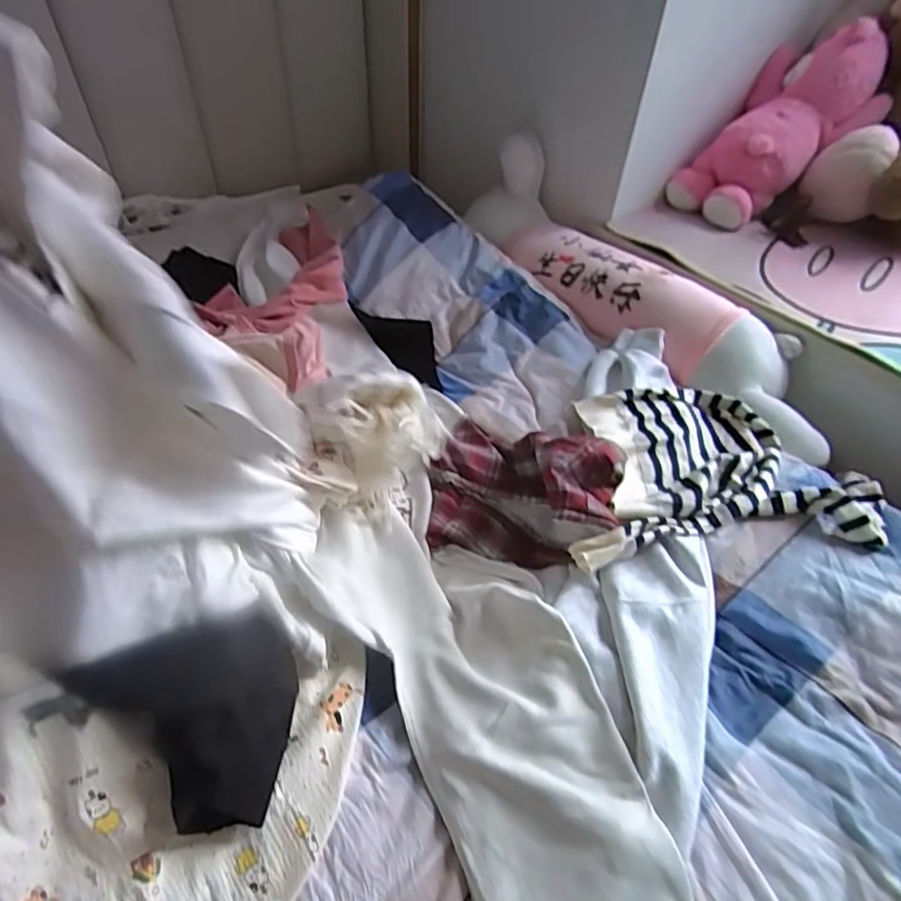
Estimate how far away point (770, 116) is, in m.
0.922
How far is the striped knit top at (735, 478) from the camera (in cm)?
73.5
